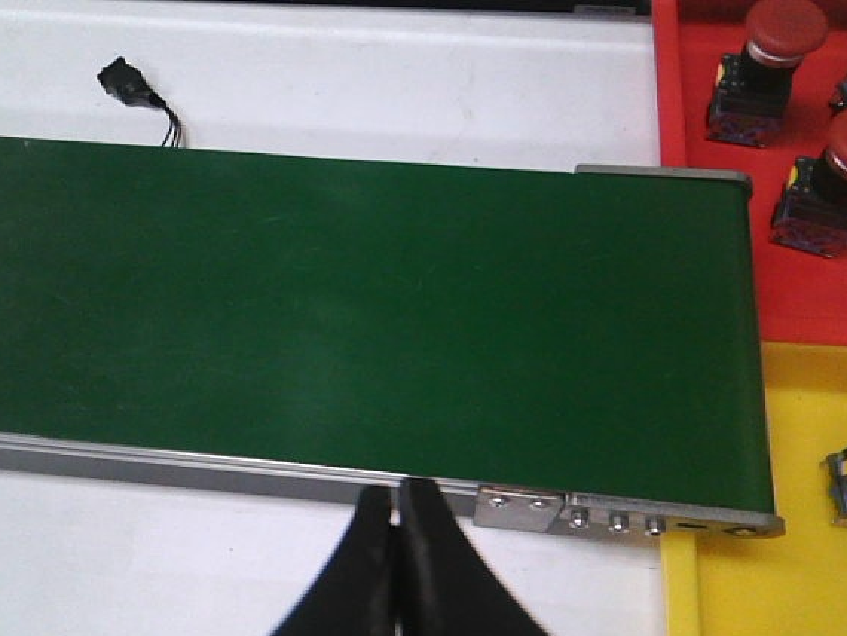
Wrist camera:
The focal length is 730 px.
how much sideways and how much vertical for the gripper to target the red button located at (788, 28)
Report lengths in cm. Return JSON. Count right and down as positive.
=> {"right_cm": 18.6, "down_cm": -8.6}
The red tray located at (818, 300): left or right of the hand? Return JSON.
=> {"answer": "right"}
What's the distance to the red button located at (788, 28) from the camera position? Report lengths in cm. Return JSON.
=> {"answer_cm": 35.8}
L/R offset to the yellow tray located at (797, 590) from the tips? Report lengths in cm. Return JSON. Use signs: + is right.
=> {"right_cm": 17.2}
How far forward must the end effector still travel before its fingertips draw even with the red tray located at (818, 300)? Report lengths in cm. Return JSON.
=> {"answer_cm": 26.6}
Question for the scene: gripper goes 9 centimeters ahead in its facing direction — is the yellow tray located at (797, 590) still beyond it? Return JSON.
=> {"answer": true}
Based on the wrist camera, what up or down move of the end effector aligns it with the yellow tray located at (797, 590)? Report lengths in cm. Return JSON. Count down as positive.
=> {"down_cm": 14.5}
